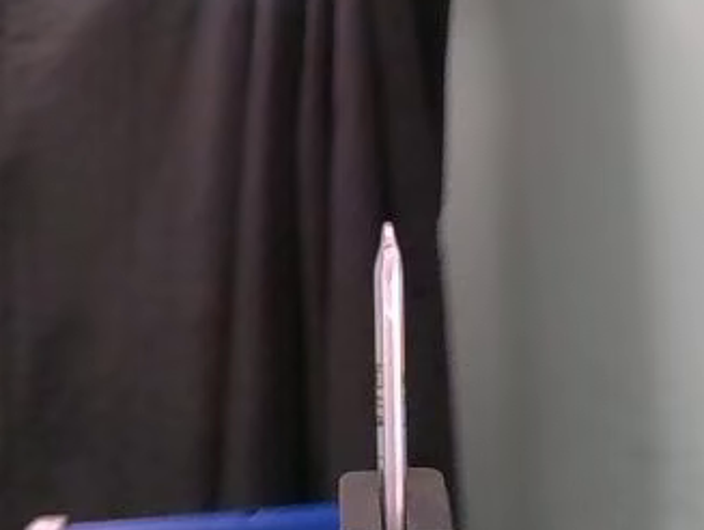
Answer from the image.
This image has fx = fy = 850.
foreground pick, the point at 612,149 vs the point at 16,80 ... point at 612,149
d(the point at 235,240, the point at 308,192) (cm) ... 17.4
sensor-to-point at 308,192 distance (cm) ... 108.9
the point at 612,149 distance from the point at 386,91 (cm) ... 30.2
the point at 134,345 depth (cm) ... 125.8
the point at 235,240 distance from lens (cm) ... 121.1
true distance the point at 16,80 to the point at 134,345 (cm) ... 43.7
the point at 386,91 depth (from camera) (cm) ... 100.7
